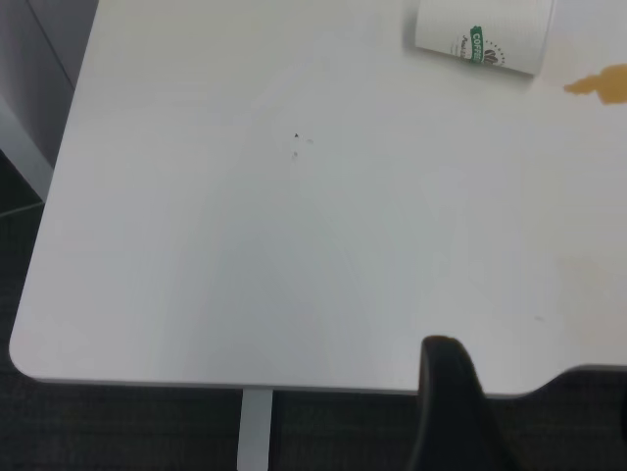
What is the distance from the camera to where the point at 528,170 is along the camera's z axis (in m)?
0.56

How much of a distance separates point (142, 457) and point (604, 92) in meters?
1.12

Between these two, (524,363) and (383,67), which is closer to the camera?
(524,363)

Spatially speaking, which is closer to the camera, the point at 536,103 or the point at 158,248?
the point at 158,248

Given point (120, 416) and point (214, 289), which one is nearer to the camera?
point (214, 289)

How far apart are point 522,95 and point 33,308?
0.49 metres

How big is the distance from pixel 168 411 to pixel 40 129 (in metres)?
0.84

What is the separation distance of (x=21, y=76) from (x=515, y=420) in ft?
3.73

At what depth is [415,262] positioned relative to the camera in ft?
1.69

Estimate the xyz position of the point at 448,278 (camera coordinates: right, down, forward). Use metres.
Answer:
(0.109, 0.030, 0.509)

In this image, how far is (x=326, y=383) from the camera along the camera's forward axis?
47.1 cm

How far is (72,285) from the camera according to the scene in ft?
1.66

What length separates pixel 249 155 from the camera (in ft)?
1.85

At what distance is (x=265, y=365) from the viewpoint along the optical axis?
477mm

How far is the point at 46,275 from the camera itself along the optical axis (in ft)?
1.67

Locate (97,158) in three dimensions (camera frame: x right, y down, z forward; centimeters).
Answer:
(-20.7, -7.9, 56.2)

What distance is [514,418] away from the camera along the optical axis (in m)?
1.30
